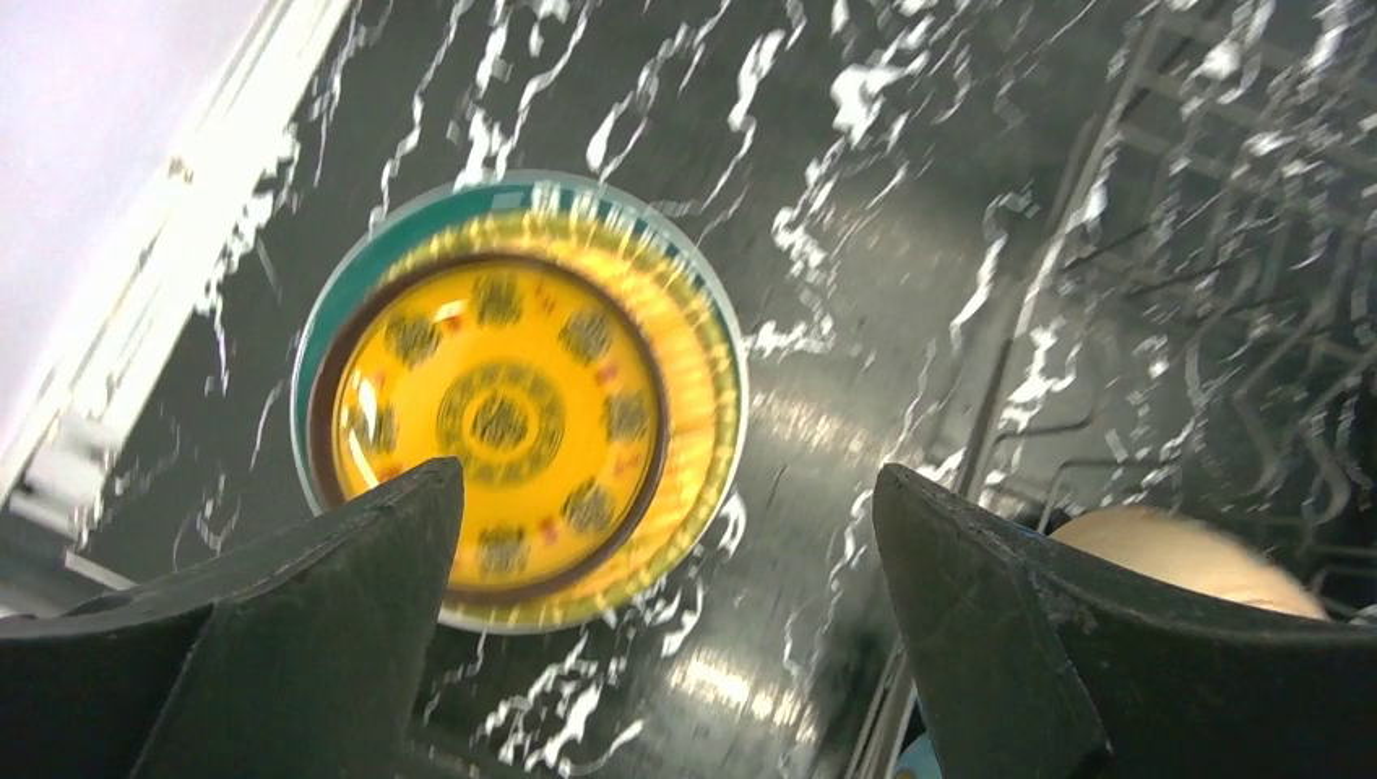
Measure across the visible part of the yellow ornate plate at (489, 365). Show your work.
Actual size ~ 15.0 cm
Opposite edges: (361, 308), (631, 532)
Size in pixels = sqrt((631 - 361)**2 + (532 - 308)**2) = 351 px
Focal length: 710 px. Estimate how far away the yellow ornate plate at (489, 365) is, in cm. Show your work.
Distance from the camera = focal length * actual size / size in pixels = 710 * 15.0 / 351 = 30.3 cm
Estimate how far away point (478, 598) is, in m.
0.29
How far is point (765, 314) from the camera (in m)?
0.34
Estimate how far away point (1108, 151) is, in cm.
34.7
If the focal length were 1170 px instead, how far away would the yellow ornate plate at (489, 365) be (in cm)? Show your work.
Distance from the camera = focal length * actual size / size in pixels = 1170 * 15.0 / 351 = 50.0 cm
